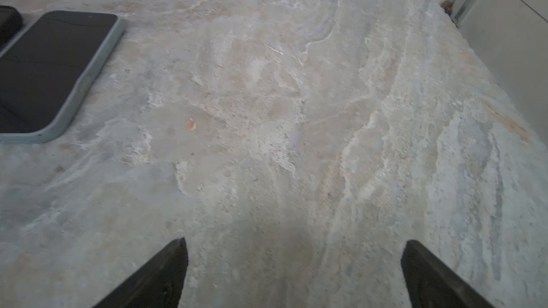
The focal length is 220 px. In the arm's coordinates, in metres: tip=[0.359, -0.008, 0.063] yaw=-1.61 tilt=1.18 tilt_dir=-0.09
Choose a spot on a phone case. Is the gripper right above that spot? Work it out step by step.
Phone case: pixel (54, 129)
Going straight down, the gripper lands at: (277, 278)
Offset right in the picture ≈ -0.166 m
Offset up in the picture ≈ 0.085 m
Picture right, in the arm's axes = (cos(yaw), sin(yaw)) = (cos(-1.61), sin(-1.61)) = (-0.039, -0.999)
Picture up, in the arm's axes = (-sin(yaw), cos(yaw)) = (0.999, -0.039)
Move = offset right × picture right + offset up × picture up = -0.166 × (-0.039, -0.999) + 0.085 × (0.999, -0.039) = (0.091, 0.163) m
Goal = tip + move = (0.359, -0.008) + (0.091, 0.163) = (0.450, 0.155) m
Distance to move = √(0.091² + 0.163²) = 0.187 m
Lined up (within 0.02 m)? 0.187 ≥ 0.02, so no
